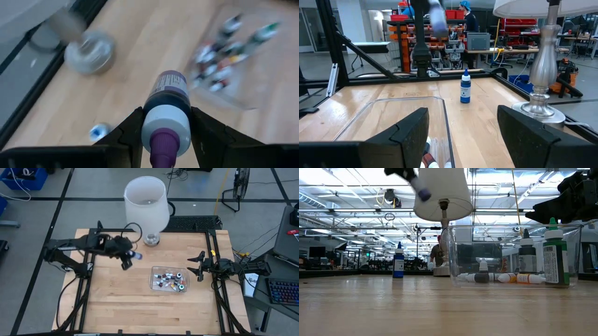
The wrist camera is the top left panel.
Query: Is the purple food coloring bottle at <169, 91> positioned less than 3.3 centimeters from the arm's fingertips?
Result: yep
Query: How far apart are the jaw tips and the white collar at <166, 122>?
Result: Looks like 2.7 centimeters.
